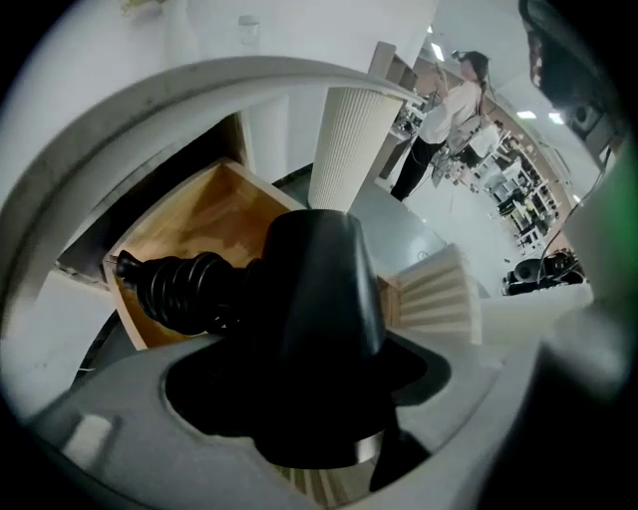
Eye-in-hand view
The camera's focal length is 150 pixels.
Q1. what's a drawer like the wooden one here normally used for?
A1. storing things

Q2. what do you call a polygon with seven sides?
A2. a heptagon

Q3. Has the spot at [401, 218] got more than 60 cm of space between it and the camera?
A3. yes

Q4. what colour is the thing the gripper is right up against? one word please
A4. black

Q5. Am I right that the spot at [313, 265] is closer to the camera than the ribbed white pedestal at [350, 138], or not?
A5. yes

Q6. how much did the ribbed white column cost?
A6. i can't tell the column's price from a photo.

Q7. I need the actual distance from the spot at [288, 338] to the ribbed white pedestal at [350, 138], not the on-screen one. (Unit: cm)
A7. 64.0 cm

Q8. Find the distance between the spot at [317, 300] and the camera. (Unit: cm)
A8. 8.7 cm

